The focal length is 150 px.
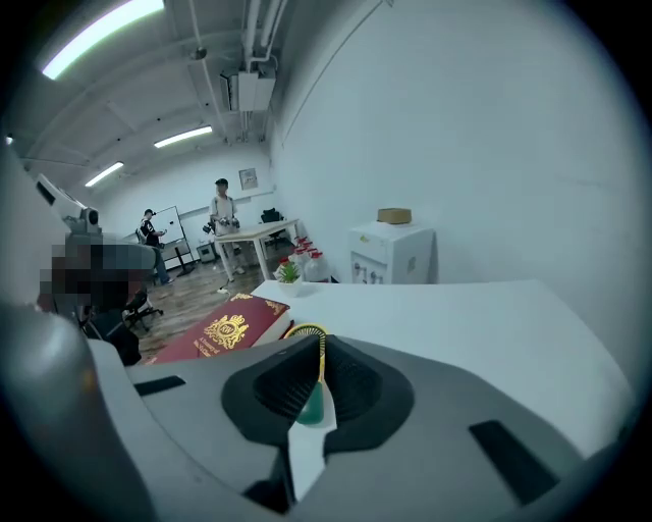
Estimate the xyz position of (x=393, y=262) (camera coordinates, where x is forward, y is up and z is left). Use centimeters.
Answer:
(55.8, -1.2, -25.4)

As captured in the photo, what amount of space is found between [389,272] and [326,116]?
139.1 cm

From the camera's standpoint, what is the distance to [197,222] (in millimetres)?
3709

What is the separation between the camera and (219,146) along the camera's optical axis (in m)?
3.21

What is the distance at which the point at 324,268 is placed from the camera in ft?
5.40

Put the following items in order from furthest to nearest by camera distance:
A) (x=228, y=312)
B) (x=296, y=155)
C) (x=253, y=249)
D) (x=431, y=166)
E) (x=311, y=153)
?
1. (x=253, y=249)
2. (x=296, y=155)
3. (x=311, y=153)
4. (x=431, y=166)
5. (x=228, y=312)

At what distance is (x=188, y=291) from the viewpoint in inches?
95.57

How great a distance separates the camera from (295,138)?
177.0cm

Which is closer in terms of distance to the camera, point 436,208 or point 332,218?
point 436,208

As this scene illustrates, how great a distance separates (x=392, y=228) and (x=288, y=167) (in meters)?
2.43

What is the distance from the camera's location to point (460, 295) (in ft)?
1.02

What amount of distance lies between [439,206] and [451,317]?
0.53 metres

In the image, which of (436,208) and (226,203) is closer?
(436,208)

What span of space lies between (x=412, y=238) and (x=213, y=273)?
385.0cm

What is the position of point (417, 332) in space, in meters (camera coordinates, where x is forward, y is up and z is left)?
(0.249, -0.137, -0.169)

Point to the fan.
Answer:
(302, 332)

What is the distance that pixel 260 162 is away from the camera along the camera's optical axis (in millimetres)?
3790

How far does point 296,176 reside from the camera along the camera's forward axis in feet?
6.94
